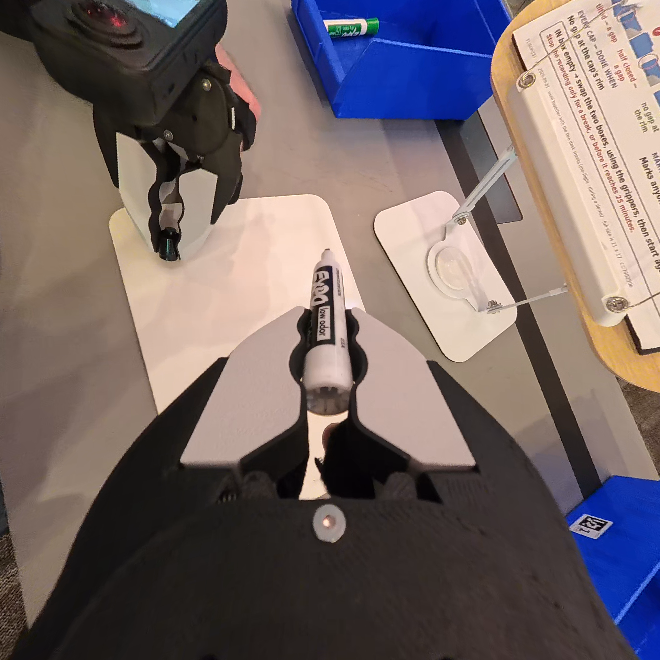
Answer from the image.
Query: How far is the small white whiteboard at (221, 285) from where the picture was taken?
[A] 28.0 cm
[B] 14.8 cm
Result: A
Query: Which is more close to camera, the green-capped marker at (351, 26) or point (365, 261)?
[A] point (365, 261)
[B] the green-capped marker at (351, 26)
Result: A
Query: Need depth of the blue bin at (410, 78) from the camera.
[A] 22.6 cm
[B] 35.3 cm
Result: B
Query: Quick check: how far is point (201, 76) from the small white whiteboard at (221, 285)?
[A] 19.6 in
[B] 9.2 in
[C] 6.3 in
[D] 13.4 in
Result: C
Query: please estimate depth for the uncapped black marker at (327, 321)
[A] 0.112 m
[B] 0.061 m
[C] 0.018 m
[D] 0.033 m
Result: A
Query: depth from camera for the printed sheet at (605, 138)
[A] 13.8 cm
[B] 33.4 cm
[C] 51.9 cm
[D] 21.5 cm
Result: D
